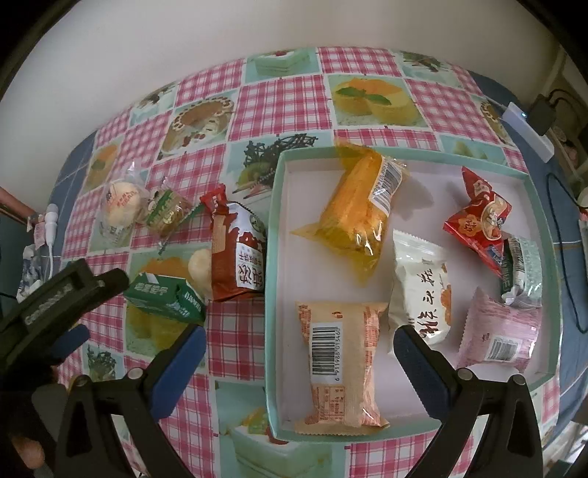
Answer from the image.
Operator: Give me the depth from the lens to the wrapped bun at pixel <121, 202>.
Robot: 0.184 m
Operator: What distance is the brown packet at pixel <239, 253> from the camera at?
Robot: 0.149 m
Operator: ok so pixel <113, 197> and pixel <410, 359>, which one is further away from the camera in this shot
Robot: pixel <113, 197>
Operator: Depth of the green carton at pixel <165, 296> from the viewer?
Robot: 0.145 m
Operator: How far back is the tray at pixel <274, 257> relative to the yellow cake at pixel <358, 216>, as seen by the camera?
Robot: 0.023 m
